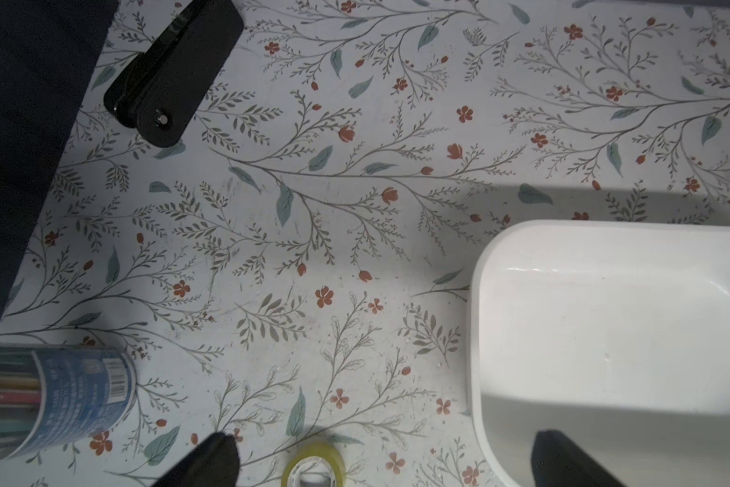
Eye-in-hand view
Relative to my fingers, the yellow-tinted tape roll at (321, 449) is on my left.
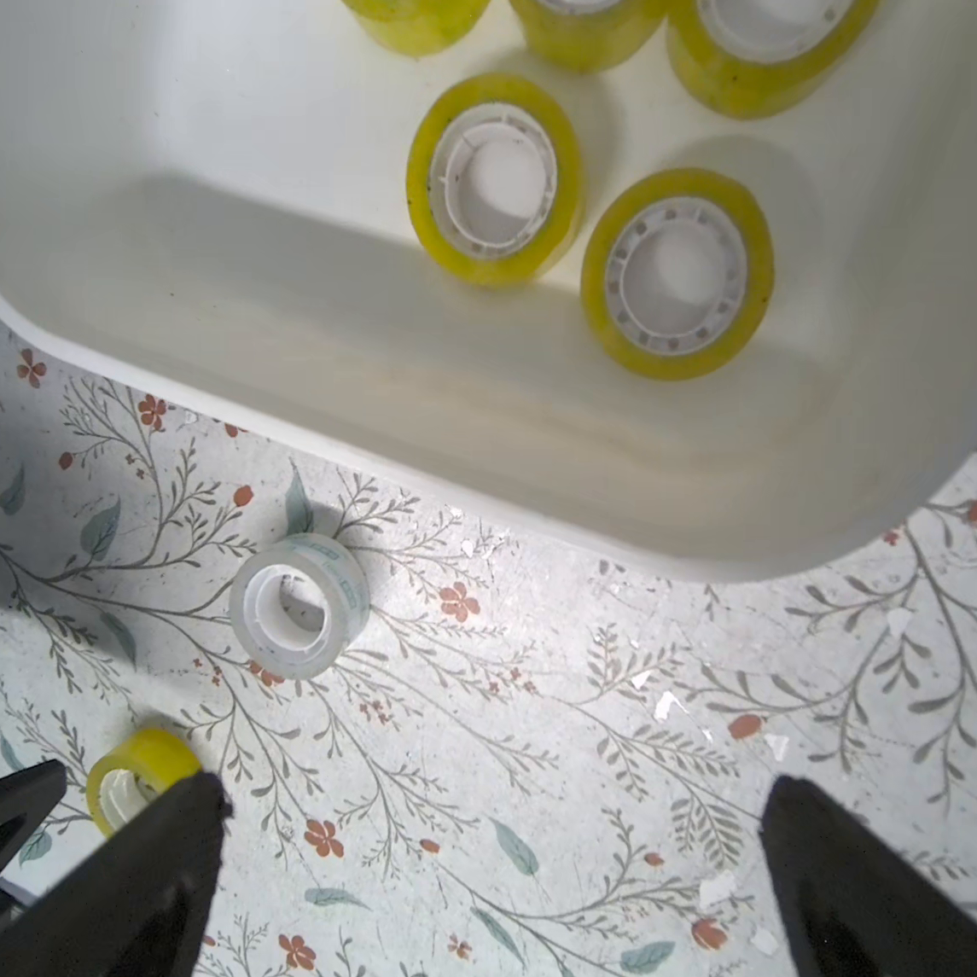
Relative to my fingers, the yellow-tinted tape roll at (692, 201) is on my right.
